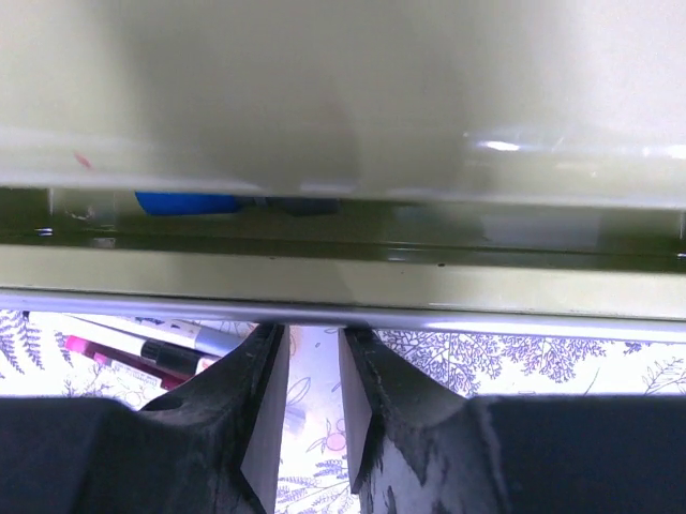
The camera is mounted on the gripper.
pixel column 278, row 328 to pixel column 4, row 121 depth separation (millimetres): 53
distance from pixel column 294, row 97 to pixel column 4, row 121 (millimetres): 47
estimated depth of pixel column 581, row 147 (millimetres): 74
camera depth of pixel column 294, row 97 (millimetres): 70
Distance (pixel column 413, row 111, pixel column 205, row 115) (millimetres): 32
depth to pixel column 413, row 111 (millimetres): 71
